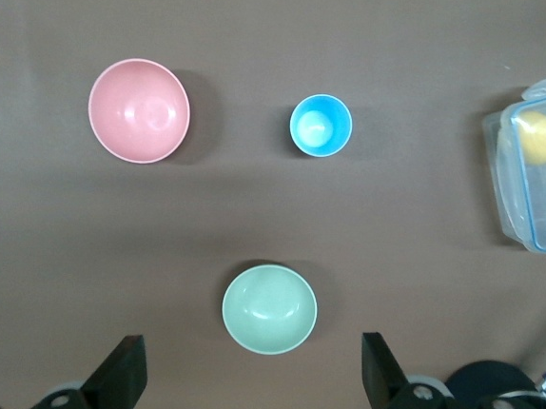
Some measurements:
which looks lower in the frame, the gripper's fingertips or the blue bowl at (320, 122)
The gripper's fingertips are lower in the frame.

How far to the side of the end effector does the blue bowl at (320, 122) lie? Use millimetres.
About 72 millimetres to the right.

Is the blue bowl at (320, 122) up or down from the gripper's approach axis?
It's up in the gripper's frame.

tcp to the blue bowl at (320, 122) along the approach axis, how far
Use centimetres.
37.6 centimetres forward.

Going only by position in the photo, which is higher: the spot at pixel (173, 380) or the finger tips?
The finger tips are higher in the photo.

